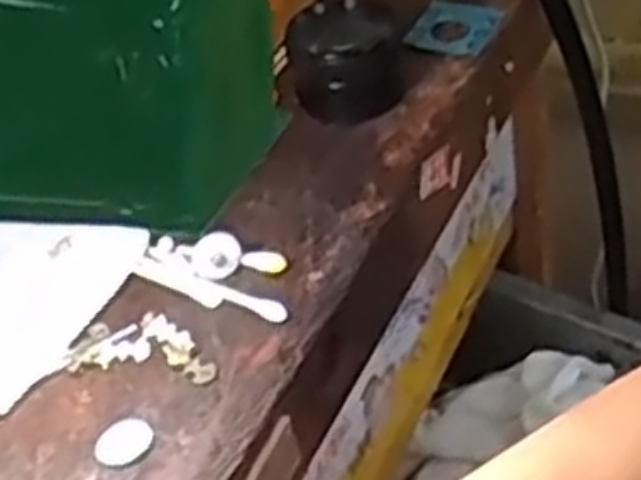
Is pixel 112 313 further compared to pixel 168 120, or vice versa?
pixel 112 313

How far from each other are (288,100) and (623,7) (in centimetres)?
44.8

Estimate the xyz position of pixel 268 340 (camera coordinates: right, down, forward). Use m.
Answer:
(-0.015, 0.029, 0.360)

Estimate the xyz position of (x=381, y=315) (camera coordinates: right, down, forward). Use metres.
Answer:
(0.020, 0.025, 0.408)

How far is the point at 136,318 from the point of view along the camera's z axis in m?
0.373

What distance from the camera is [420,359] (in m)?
0.499

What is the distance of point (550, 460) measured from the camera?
0.255 meters

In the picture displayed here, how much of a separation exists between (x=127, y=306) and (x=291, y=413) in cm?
6.0

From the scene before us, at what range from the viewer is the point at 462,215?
1.730 ft

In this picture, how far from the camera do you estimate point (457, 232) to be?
0.521 meters

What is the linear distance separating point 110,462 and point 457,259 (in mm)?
225

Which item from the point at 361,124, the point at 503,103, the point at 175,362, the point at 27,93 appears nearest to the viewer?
the point at 27,93

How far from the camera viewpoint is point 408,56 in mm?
462

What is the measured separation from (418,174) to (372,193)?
0.023 m

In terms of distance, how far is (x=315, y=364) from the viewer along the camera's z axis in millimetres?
372

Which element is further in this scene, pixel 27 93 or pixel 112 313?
pixel 112 313

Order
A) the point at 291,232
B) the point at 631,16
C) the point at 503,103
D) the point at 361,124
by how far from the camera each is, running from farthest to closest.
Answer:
the point at 631,16 → the point at 503,103 → the point at 361,124 → the point at 291,232

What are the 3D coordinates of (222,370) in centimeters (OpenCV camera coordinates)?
(-2.8, 3.7, 35.3)

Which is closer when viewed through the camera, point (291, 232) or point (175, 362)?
point (175, 362)

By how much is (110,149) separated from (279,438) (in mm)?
163

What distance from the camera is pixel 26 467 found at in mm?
337

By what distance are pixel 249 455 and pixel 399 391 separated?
6.17 inches

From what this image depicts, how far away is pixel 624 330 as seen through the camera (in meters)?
0.586
